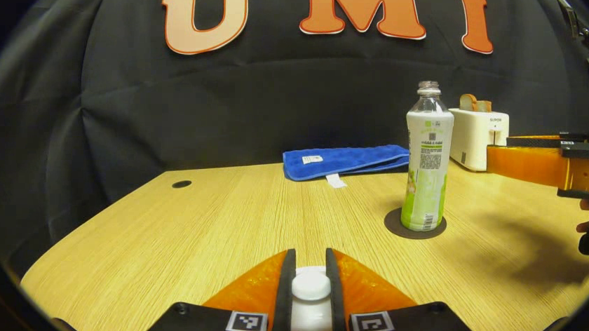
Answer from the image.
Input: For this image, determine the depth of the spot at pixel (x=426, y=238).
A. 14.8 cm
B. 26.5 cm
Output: B.
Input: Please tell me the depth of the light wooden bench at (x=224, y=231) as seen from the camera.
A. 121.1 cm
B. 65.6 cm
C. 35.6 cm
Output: C.
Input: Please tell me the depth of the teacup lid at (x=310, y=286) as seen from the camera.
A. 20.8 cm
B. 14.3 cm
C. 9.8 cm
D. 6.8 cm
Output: C.
